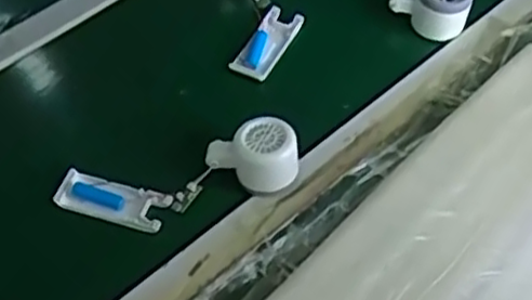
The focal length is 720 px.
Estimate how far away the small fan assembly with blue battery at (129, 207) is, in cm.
65.8
